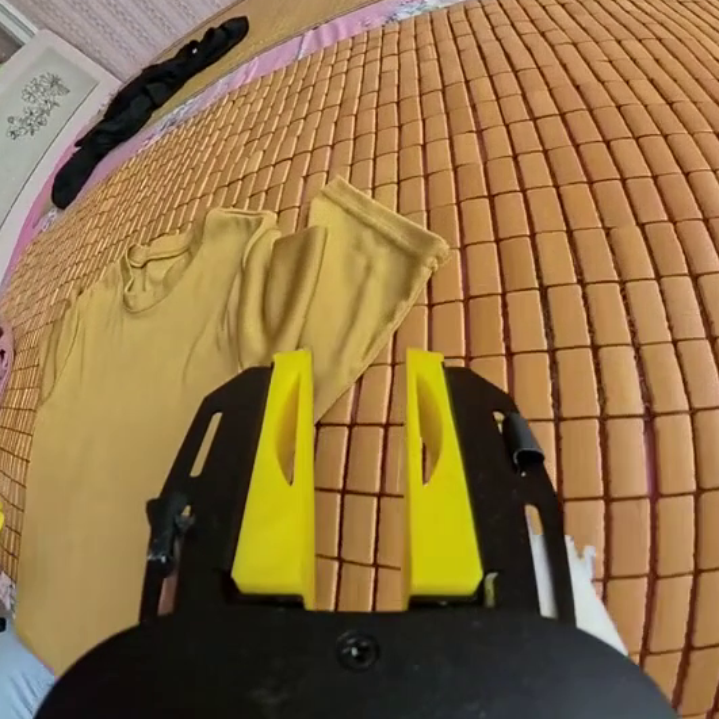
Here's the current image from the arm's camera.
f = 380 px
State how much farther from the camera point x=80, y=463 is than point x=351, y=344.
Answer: 9.4 cm.
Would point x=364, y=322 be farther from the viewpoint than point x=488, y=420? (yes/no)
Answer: Yes.
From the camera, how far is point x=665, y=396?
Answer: 15.5 cm.
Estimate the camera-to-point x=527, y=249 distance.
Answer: 21.6 cm.
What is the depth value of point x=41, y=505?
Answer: 35.7 cm.
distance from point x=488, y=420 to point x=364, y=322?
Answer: 16.8 cm.
